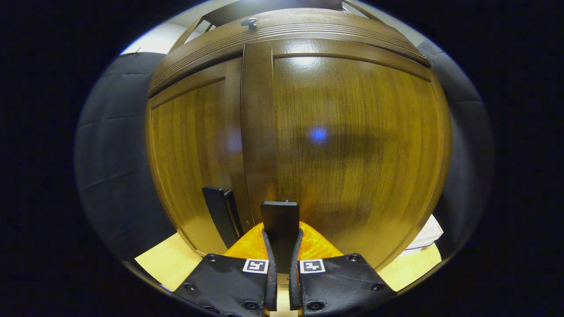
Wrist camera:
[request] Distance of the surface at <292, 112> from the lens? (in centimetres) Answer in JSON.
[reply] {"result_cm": 12.8}
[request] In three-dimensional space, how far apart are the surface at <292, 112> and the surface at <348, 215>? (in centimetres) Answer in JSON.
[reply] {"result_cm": 14.3}
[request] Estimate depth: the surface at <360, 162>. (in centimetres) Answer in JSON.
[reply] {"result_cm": 12.6}
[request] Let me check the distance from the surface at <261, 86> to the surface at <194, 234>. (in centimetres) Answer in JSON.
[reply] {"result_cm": 35.8}
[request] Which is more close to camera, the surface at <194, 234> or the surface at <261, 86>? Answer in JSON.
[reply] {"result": "surface at <261, 86>"}
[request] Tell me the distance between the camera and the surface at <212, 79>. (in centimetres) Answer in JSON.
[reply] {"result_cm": 13.7}
